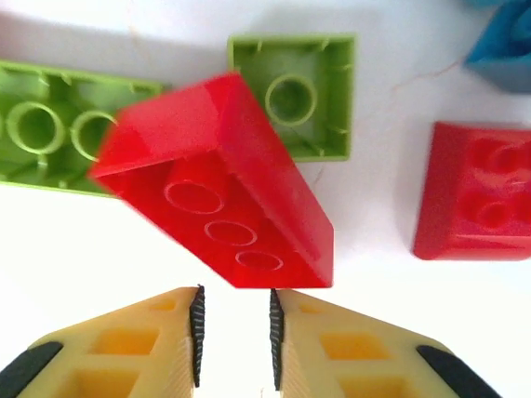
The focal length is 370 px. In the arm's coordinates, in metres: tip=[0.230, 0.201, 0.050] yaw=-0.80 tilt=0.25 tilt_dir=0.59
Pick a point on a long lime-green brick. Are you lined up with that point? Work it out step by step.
Long lime-green brick: at (3, 129)
Where the gripper would land: (233, 251)
Gap right in the image: about -0.064 m
Gap up in the image: about 0.044 m
Image right, in the arm's axes = (cos(yaw), sin(yaw)) = (cos(-0.80), sin(-0.80)) = (0.697, -0.717)
Image up, in the arm's axes = (-sin(yaw), cos(yaw)) = (0.717, 0.697)
Move = gap right * image right + gap up * image up = -0.064 * (0.697, -0.717) + 0.044 * (0.717, 0.697) = (-0.013, 0.077) m
Goal = tip + move = (0.230, 0.201) + (-0.013, 0.077) = (0.217, 0.278) m
Distance to move = sqrt((-0.013)^2 + 0.077^2) = 0.078 m
Lined up (within 0.02 m)? 0.078 >= 0.02, so no
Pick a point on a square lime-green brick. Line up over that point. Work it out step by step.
Square lime-green brick: at (295, 100)
Where the gripper would land: (233, 251)
Gap right in the image: about 0.018 m
Gap up in the image: about 0.051 m
Image right, in the arm's axes = (cos(yaw), sin(yaw)) = (cos(-0.80), sin(-0.80)) = (0.697, -0.717)
Image up, in the arm's axes = (-sin(yaw), cos(yaw)) = (0.717, 0.697)
Move = gap right * image right + gap up * image up = 0.018 * (0.697, -0.717) + 0.051 * (0.717, 0.697) = (0.049, 0.023) m
Goal = tip + move = (0.230, 0.201) + (0.049, 0.023) = (0.279, 0.224) m
Distance to move = sqrt(0.049^2 + 0.023^2) = 0.054 m
Already lined up (within 0.02 m)? 0.054 >= 0.02, so no
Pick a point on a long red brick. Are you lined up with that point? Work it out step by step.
Long red brick: at (217, 184)
Where the gripper would land: (233, 251)
Gap right in the image: about -0.005 m
Gap up in the image: about 0.037 m
Image right, in the arm's axes = (cos(yaw), sin(yaw)) = (cos(-0.80), sin(-0.80)) = (0.697, -0.717)
Image up, in the arm's axes = (-sin(yaw), cos(yaw)) = (0.717, 0.697)
Move = gap right * image right + gap up * image up = -0.005 * (0.697, -0.717) + 0.037 * (0.717, 0.697) = (0.023, 0.029) m
Goal = tip + move = (0.230, 0.201) + (0.023, 0.029) = (0.253, 0.230) m
Distance to move = sqrt(0.023^2 + 0.029^2) = 0.037 m
Lined up (within 0.02 m)? 0.037 >= 0.02, so no
